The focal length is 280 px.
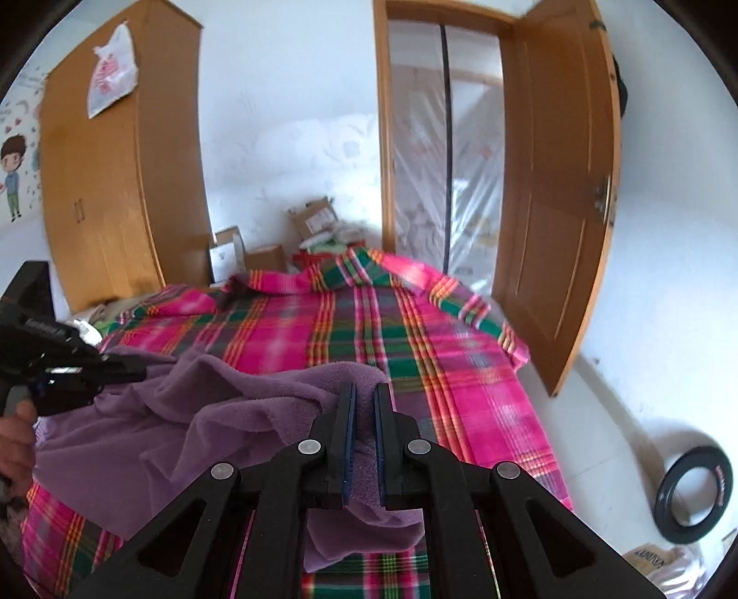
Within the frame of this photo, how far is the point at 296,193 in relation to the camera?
1.34 m

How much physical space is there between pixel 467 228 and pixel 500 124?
78.0 centimetres

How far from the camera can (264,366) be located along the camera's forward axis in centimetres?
36.5

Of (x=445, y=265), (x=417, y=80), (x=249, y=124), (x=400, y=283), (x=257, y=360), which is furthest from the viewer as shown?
(x=445, y=265)

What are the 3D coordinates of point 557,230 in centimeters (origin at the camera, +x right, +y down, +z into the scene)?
(86.2, -39.2, 104.1)

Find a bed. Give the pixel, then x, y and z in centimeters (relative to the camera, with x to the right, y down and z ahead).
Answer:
(415, 332), at (7.1, 2.3, 42.3)

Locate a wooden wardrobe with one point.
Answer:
[110, 184]

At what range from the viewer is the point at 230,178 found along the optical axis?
49.35 inches

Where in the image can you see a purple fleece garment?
[194, 428]

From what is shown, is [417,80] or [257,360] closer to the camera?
[257,360]

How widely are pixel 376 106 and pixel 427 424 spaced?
143.3cm

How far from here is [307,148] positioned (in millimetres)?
1221

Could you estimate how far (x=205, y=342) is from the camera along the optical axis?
1.358ft

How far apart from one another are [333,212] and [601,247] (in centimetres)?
115.7

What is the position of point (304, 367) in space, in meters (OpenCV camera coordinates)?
(-0.082, 0.065, 0.362)

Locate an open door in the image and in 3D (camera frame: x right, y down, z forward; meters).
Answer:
[563,193], at (0.849, -0.536, 0.936)

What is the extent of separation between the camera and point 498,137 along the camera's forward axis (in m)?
1.44

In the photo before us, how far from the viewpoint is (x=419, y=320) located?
1.479ft

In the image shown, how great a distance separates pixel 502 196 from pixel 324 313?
1.71 meters

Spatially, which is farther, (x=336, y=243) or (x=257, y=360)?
(x=336, y=243)

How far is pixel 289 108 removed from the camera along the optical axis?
1.10m
